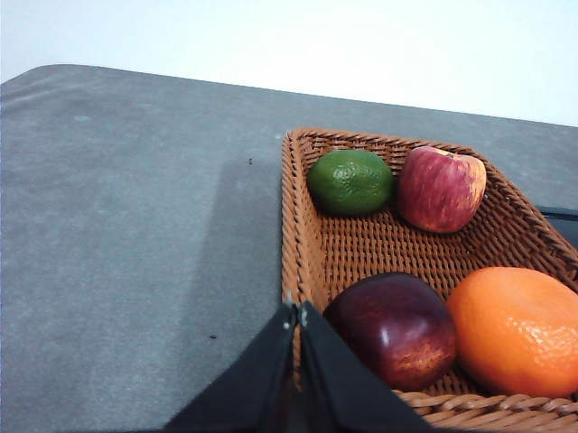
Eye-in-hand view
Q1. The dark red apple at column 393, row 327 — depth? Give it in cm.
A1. 19.2 centimeters

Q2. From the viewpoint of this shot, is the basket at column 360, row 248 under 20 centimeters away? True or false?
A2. false

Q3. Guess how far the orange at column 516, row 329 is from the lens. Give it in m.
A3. 0.205 meters

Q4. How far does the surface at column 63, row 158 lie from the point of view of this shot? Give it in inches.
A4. 16.3 inches

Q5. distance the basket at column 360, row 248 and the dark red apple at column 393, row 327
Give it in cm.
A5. 14.4 centimeters

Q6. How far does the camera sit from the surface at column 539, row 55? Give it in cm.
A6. 68.9 centimeters

